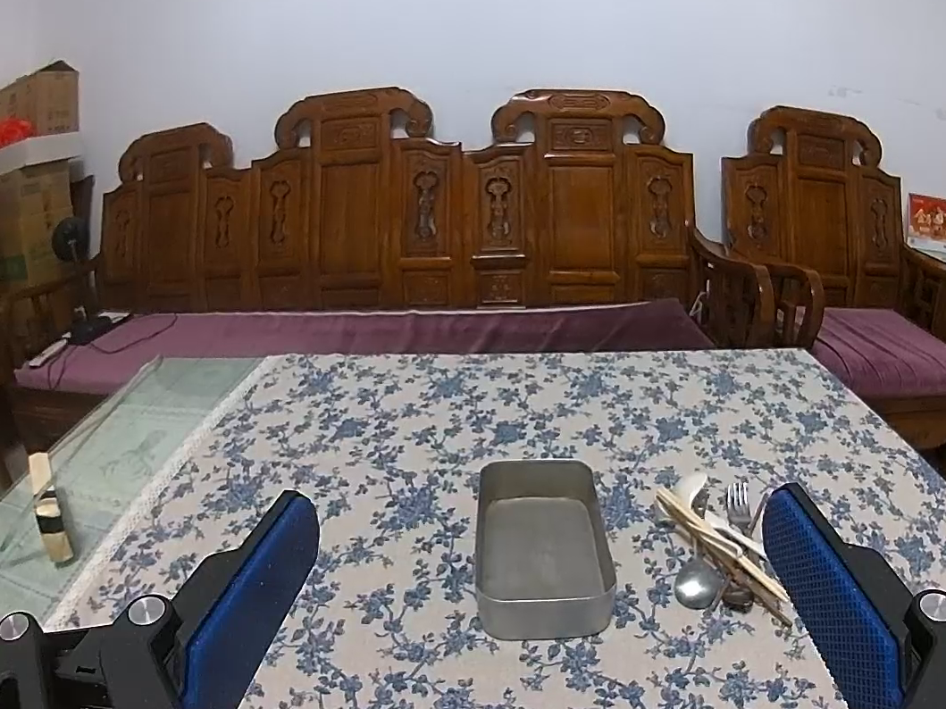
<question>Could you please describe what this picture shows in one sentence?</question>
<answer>Two blue-padded gripper fingers reach over a table with a floral cloth, a metal container and a pile of utensils, with carved wooden seating behind it.</answer>
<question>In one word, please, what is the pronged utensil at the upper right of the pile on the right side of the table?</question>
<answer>Fork</answer>
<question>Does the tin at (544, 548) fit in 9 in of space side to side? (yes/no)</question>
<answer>Yes.</answer>
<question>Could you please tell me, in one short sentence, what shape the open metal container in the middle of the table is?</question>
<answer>It is rectangular with rounded corners.</answer>
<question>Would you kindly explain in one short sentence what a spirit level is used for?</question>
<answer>A spirit level is used to check whether a surface is perfectly horizontal or vertical.</answer>
